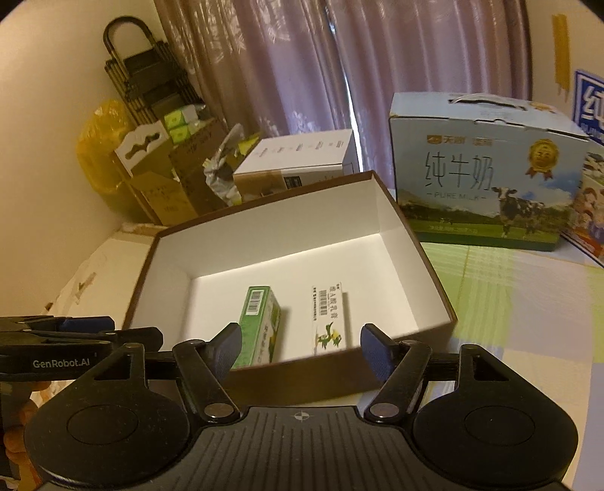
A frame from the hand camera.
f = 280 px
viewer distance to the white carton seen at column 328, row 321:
340 mm
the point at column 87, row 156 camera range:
1024 mm
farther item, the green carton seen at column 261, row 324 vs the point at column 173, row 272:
the point at column 173, row 272
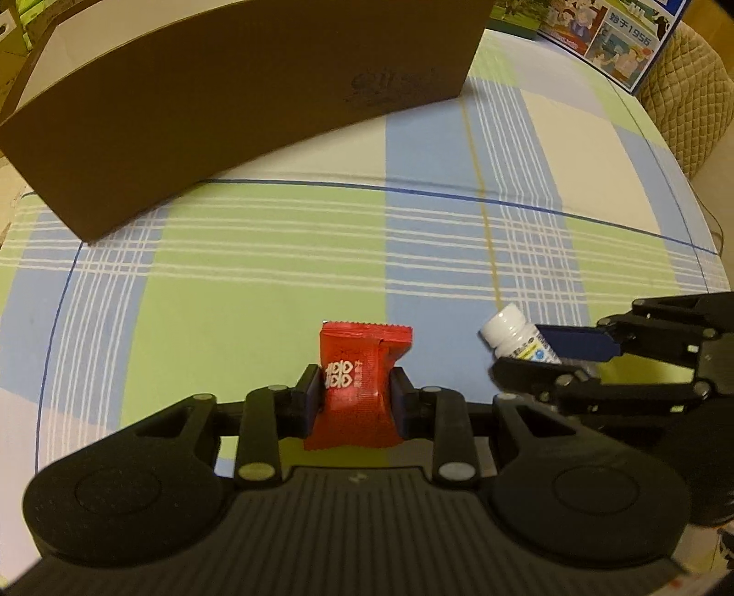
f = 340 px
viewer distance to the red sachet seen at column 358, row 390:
132 mm
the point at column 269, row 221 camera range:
209 mm
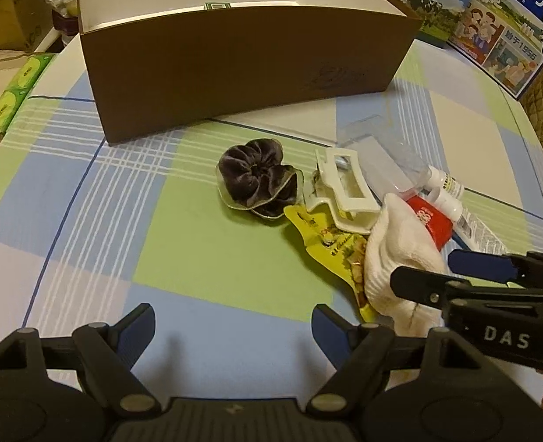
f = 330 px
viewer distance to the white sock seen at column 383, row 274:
223 mm
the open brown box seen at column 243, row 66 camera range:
262 mm
